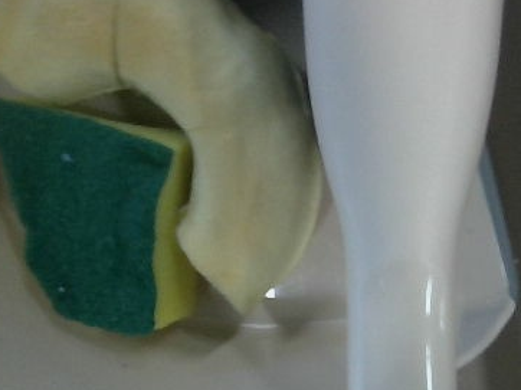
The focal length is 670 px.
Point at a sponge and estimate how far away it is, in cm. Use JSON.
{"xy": [89, 220], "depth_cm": 19.2}
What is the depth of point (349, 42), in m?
0.133
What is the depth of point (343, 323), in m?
0.209
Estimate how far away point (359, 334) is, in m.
0.143
